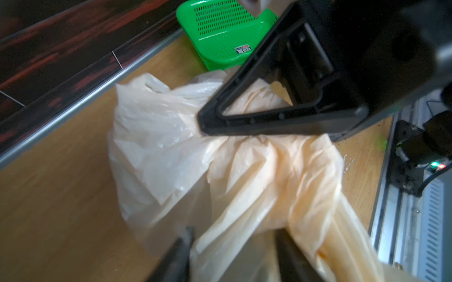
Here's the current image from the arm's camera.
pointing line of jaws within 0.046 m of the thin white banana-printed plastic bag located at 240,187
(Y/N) Y
